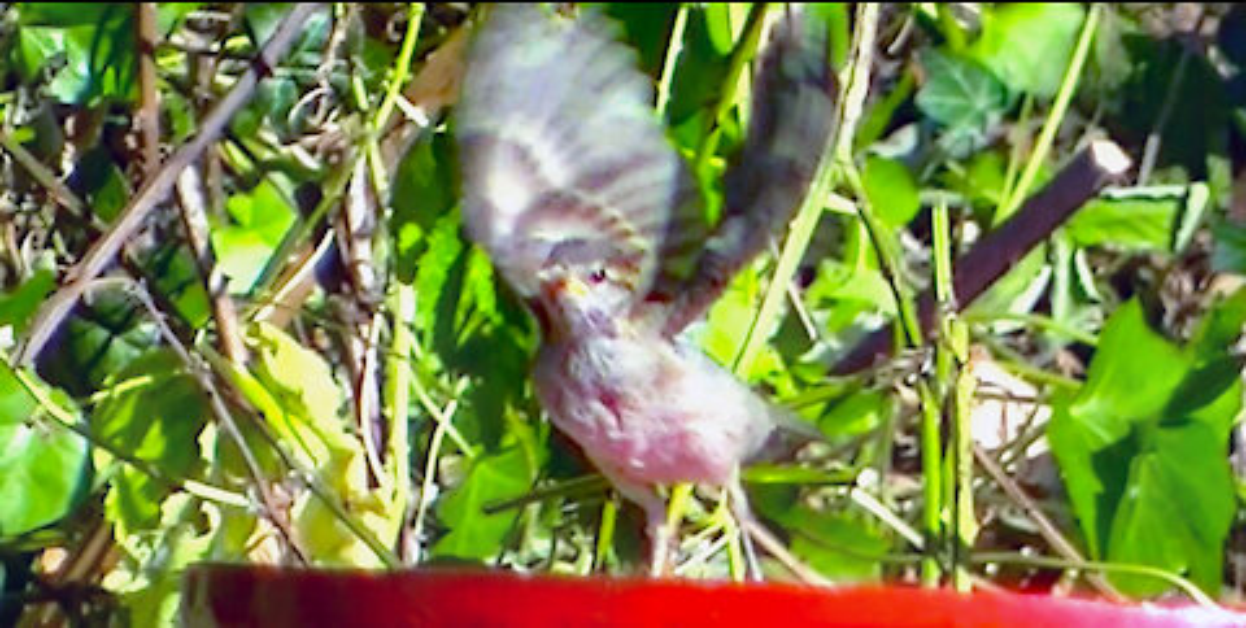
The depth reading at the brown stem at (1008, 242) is 4.6 feet.
